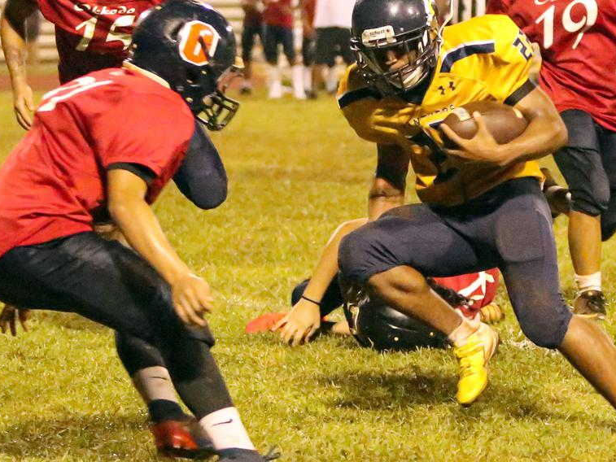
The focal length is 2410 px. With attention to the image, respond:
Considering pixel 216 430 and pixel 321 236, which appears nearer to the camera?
pixel 216 430

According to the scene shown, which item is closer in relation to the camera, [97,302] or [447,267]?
[97,302]

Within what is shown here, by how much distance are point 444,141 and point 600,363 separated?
34.9 inches

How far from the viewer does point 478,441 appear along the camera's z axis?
7993 mm

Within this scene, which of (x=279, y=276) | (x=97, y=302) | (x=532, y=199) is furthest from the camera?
(x=279, y=276)

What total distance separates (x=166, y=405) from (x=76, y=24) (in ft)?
11.8

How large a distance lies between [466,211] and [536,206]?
0.28m

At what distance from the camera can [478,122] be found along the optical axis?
26.1 ft

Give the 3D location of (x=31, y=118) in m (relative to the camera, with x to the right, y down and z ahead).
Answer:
(-1.27, -0.52, 11.10)

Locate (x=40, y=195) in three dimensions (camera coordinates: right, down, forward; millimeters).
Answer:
(-777, -103, 7007)

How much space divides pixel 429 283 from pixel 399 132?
1.54 metres

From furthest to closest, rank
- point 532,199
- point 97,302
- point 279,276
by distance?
point 279,276
point 532,199
point 97,302

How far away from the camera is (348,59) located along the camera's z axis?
36.9 m

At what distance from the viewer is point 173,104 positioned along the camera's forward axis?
274 inches

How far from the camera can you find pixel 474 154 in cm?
785

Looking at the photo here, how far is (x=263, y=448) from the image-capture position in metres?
7.89

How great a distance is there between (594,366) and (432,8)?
1.38 meters

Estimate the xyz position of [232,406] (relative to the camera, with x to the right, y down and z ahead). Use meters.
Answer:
(-0.22, 0.52, 7.10)

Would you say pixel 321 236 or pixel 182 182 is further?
pixel 321 236

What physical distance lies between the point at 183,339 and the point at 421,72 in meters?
1.68

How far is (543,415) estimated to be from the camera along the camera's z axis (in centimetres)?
856

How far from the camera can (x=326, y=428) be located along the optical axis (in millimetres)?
8305

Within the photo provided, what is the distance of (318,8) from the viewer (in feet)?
114
